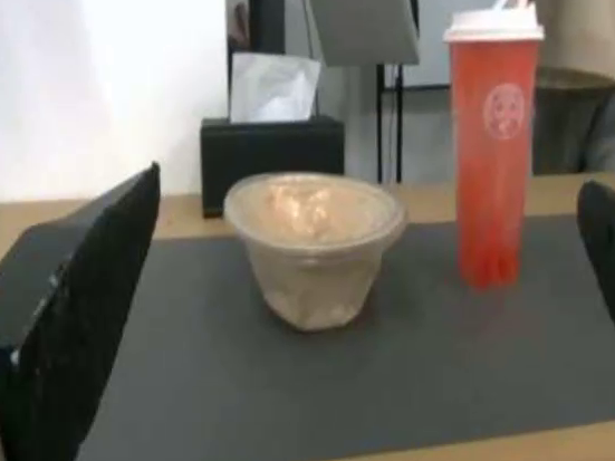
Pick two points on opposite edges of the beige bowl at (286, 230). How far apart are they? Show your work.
Real size ≈ 14.1 cm
Edges: (226, 199), (375, 277)
Size in pixels = √((375 − 226)² + (277 − 199)²) = 168 px
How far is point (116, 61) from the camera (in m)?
0.838
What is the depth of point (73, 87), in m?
0.833
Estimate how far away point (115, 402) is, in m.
0.346
